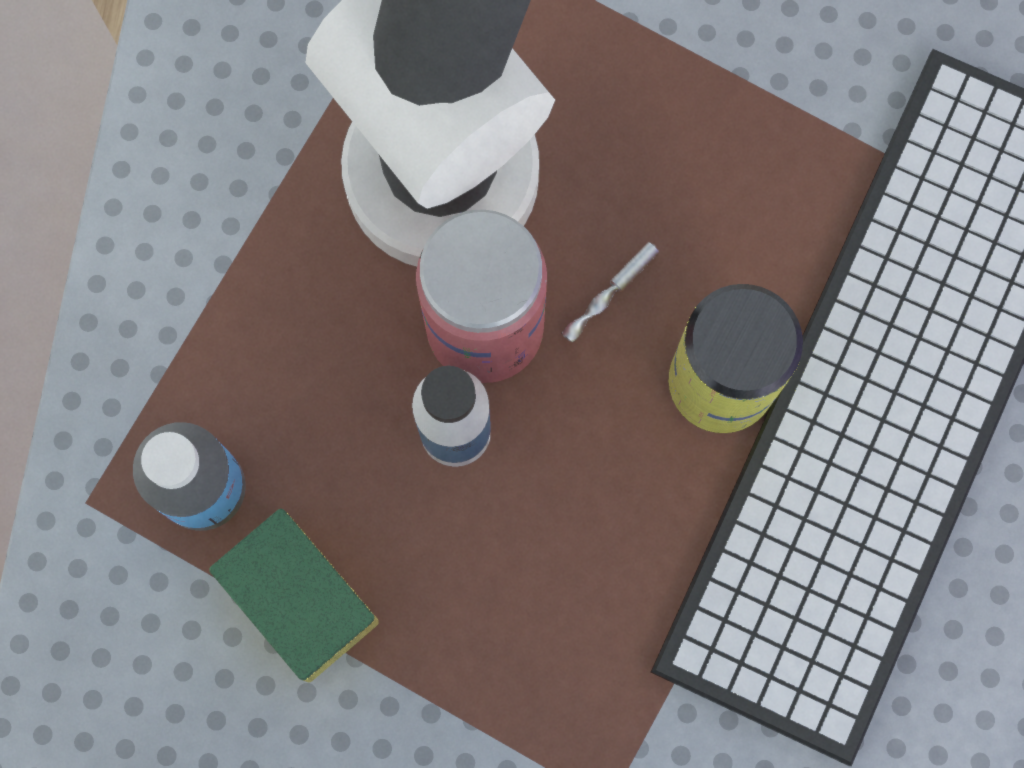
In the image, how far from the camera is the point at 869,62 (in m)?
1.206

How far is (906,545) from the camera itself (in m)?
1.129

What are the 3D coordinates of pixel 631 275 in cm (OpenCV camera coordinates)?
(7.4, -6.8, 116.9)

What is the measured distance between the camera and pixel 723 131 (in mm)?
1197

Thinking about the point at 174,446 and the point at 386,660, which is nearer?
the point at 174,446

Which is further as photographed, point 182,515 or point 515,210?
point 515,210

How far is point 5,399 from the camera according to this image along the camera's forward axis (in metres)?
1.804

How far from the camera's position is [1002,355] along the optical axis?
115.1 cm

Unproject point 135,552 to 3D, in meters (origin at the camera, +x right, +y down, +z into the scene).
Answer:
(-0.230, 0.103, 1.146)

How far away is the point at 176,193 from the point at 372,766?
37.9 cm

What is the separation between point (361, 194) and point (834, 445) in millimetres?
327

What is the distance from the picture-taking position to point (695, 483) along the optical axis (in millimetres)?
1153

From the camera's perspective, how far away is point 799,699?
3.646 feet

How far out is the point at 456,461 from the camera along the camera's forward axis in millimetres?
1136

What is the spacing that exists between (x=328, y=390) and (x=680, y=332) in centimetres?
22.2

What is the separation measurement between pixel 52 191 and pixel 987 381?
103.7 cm
